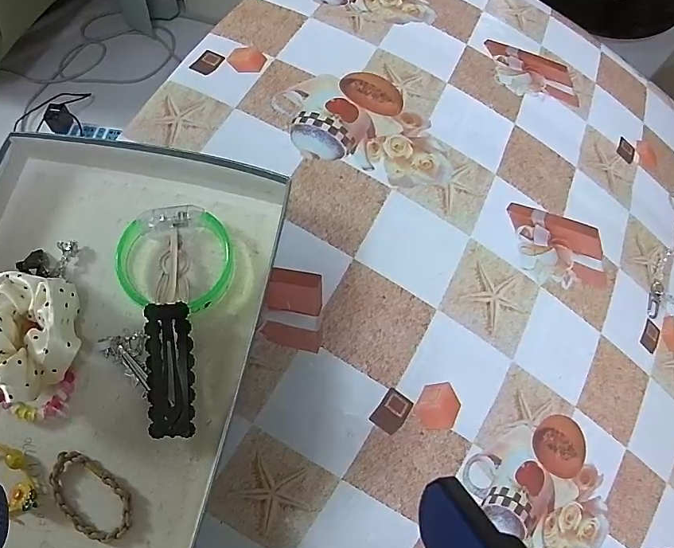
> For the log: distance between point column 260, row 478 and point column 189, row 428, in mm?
That's roughly 57mm.
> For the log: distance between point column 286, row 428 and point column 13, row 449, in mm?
That's roughly 179mm.
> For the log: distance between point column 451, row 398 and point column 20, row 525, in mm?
That's roughly 300mm.
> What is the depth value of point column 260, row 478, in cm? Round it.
Somewhere near 28cm.
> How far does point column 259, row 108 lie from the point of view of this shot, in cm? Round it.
37cm, roughly.
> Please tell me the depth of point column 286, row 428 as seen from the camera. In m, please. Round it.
It's 0.29m away.
